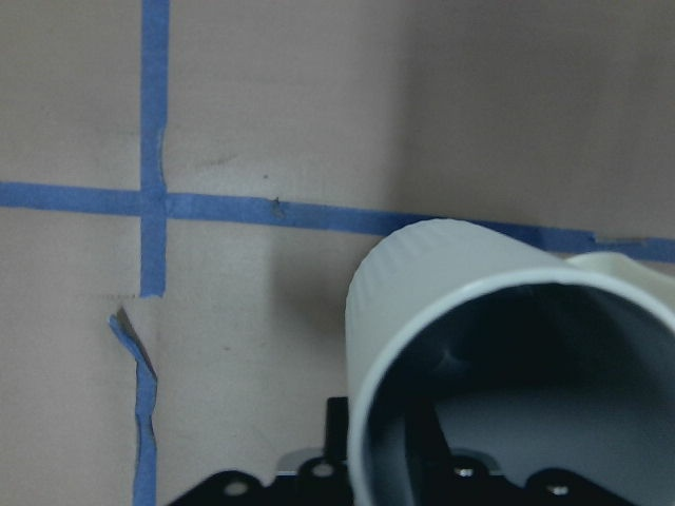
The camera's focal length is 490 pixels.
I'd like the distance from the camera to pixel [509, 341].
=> 20cm
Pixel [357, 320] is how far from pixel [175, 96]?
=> 11cm
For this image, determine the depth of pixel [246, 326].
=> 21cm
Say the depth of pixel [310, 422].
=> 22cm
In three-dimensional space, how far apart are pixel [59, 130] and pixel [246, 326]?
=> 11cm
